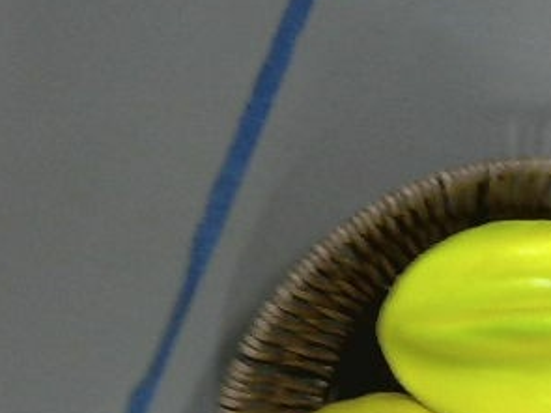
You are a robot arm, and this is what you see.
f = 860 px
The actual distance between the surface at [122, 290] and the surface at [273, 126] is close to 0.088 m.
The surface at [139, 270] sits 0.347 m from the camera.
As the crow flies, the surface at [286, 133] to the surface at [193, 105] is 0.039 m.
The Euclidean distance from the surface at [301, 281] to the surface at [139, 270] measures 0.077 m.
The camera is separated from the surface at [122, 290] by 0.348 m.
